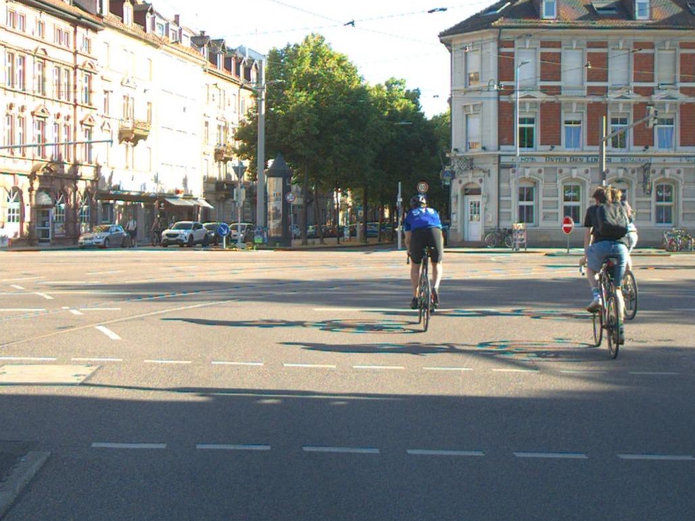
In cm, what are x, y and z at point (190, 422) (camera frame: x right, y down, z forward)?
(-113, 111, 778)

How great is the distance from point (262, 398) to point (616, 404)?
9.49 feet

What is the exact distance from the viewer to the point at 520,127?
212 feet

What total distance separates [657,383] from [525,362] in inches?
58.3

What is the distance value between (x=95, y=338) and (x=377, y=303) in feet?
22.1

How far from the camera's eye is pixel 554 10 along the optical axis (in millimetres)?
58651

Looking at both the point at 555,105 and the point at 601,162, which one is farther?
the point at 555,105

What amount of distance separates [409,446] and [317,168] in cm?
6737

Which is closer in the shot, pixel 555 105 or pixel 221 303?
pixel 221 303

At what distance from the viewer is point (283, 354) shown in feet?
37.5

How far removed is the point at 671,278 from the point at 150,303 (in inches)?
525

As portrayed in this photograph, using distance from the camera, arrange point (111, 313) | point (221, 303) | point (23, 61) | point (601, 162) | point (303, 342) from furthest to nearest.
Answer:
1. point (23, 61)
2. point (601, 162)
3. point (221, 303)
4. point (111, 313)
5. point (303, 342)

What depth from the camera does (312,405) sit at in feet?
27.9

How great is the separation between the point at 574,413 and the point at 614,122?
5301 centimetres

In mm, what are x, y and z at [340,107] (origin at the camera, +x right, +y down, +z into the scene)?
(-468, -9115, 67730)

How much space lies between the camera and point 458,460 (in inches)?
275

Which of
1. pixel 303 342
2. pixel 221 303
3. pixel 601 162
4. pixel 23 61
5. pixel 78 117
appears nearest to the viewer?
pixel 303 342

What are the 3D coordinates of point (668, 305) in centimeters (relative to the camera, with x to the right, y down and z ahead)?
(535, 71, 1861)

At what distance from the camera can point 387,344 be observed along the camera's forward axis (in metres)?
12.6

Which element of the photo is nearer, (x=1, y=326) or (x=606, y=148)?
(x=1, y=326)

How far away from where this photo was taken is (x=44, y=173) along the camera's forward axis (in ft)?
219

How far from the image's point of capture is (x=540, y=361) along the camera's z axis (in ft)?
38.1

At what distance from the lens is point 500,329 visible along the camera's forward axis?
14.4 meters
